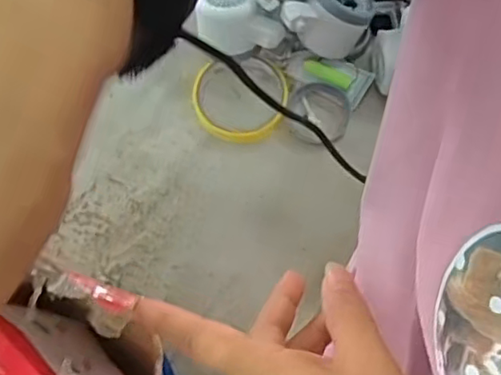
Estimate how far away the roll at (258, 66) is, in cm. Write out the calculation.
Edges: (190, 98), (288, 98)
Real span ≈ 9.0 cm
Span in pixels = 288 − 190 = 98 px
Focal length ≈ 620 px
Depth = focal length × real span ÷ span in pixels = 620 × 9.0 ÷ 98 = 56.9 cm
